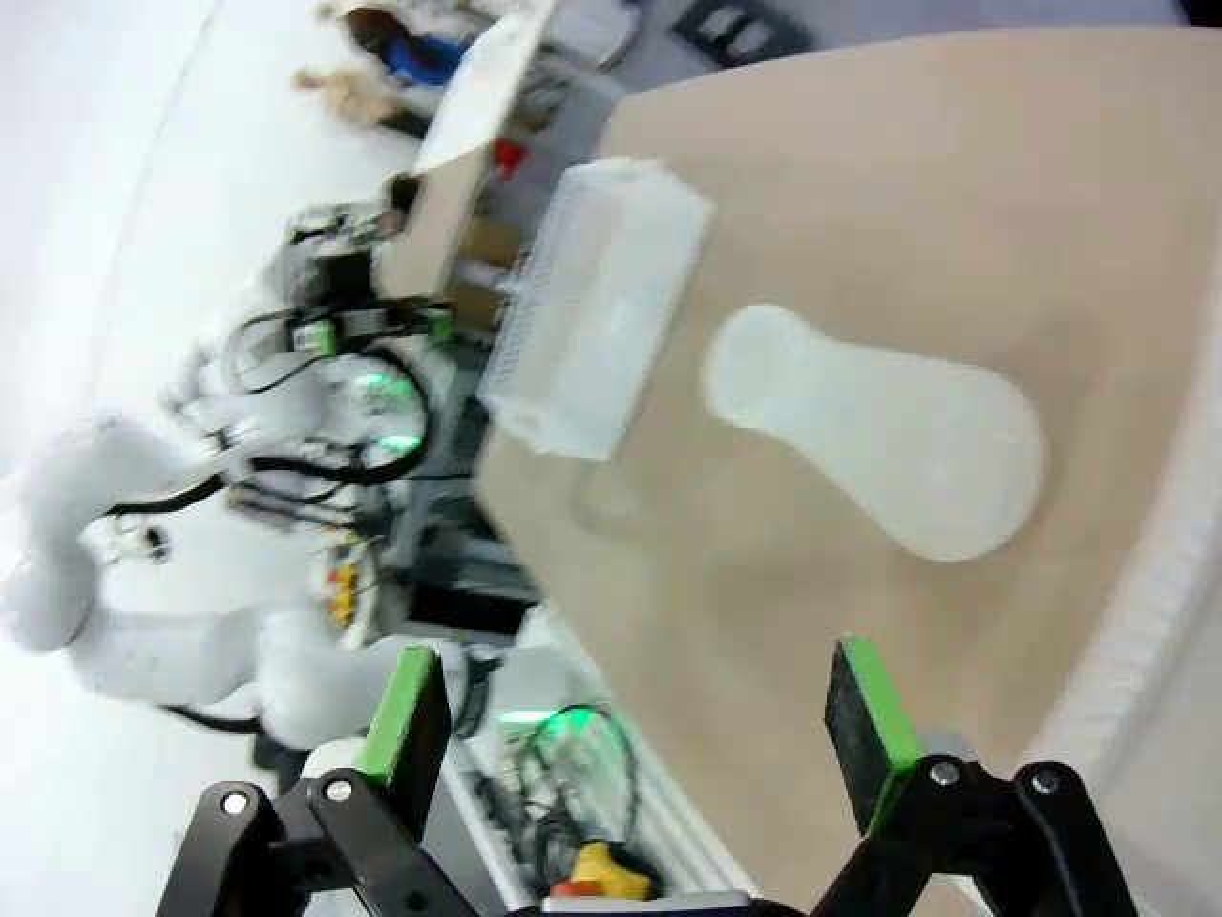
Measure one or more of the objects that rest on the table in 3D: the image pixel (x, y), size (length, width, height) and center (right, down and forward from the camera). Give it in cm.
white plastic bottle: [946, 457], [8.2, 7.1, 17.2], [13.0, -1.1, 28.3] cm

